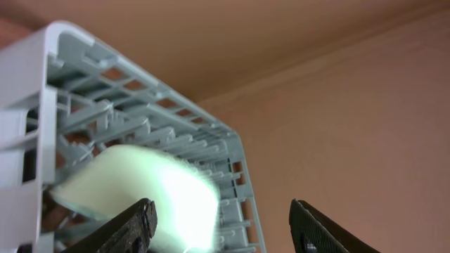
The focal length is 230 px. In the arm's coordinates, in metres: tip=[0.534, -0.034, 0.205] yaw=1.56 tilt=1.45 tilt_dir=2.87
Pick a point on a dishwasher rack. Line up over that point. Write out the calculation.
Dishwasher rack: at (75, 90)
Where the gripper would land: (33, 251)
Error right in the image ≈ -0.024 m, ignoring height (the point only appears right of the landing spot because of the viewpoint)
Error up in the image ≈ 0.177 m
Image right, in the arm's axes = (cos(yaw), sin(yaw)) = (cos(1.56), sin(1.56)) = (0.011, 1.000)
Image up, in the arm's axes = (-sin(yaw), cos(yaw)) = (-1.000, 0.011)
Move = error right × image right + error up × image up = -0.024 × (0.011, 1.000) + 0.177 × (-1.000, 0.011) = (-0.177, -0.022) m
Goal = tip + move = (0.534, -0.034) + (-0.177, -0.022) = (0.357, -0.056) m
Length of the move = √((-0.177)² + (-0.022)²) = 0.178 m
Lined up to begin with (within 0.02 m)? 0.178 ≥ 0.02, so no
